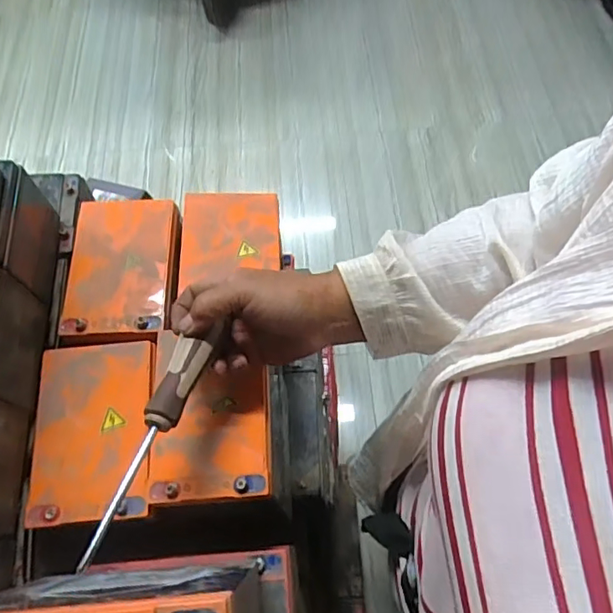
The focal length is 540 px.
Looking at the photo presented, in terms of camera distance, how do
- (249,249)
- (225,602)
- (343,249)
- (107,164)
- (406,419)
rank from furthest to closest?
(343,249)
(107,164)
(249,249)
(406,419)
(225,602)

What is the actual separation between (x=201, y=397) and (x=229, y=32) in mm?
2053

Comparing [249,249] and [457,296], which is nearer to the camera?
[457,296]

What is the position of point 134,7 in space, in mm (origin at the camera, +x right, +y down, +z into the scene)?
(-693, -1206, 2174)

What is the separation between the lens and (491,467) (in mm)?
239

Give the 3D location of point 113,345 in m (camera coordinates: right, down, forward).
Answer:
(-0.175, 0.035, 0.490)

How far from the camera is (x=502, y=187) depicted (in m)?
2.021

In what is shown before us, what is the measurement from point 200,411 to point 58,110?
207.4 centimetres

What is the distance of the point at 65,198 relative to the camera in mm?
568

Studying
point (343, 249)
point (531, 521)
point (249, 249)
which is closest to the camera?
point (531, 521)

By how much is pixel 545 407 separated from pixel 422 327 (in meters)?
0.173

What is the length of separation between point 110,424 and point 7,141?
1.861 metres

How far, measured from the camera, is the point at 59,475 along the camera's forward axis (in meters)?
0.448

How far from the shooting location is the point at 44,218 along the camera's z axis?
0.519m

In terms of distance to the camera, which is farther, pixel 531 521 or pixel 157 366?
pixel 157 366

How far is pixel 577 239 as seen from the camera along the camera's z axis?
0.299 meters

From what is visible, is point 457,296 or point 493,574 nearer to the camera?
point 493,574

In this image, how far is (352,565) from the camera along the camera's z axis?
3.698ft

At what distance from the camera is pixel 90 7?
2173 mm

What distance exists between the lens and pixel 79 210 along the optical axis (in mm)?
564

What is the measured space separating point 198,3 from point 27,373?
82.00 inches

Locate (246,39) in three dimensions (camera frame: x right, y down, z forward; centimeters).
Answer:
(-23.5, -104.6, 211.6)

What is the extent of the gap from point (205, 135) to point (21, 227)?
1.563 meters
